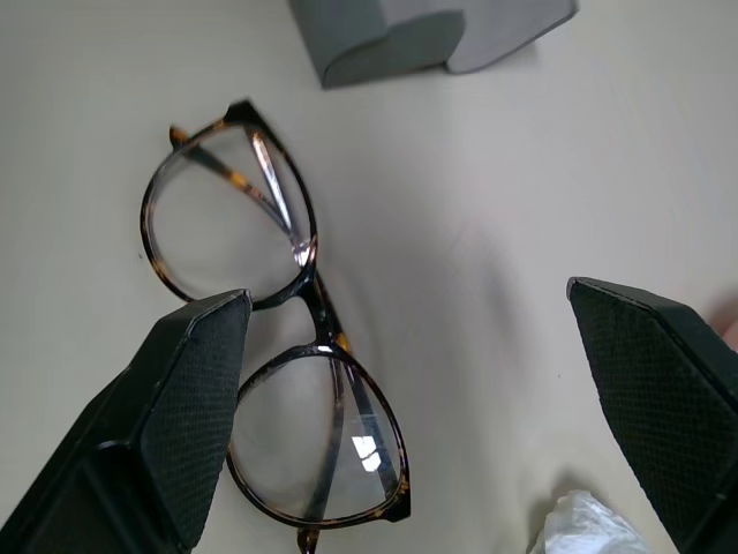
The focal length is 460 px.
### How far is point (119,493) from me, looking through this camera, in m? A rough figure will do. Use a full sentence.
Seen from the camera, point (119,493) lies at a depth of 0.06 metres.

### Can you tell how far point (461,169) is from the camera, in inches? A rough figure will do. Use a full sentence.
The distance from the camera to point (461,169) is 7 inches.

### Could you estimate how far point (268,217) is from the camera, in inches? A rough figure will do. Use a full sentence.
Point (268,217) has a depth from the camera of 6 inches.

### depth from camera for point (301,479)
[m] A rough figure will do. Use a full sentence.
Point (301,479) appears at a camera distance of 0.13 metres.

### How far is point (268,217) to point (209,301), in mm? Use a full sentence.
A straight line from point (268,217) to point (209,301) would be 64 millimetres long.

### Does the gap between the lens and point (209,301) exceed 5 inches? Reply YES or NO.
NO.

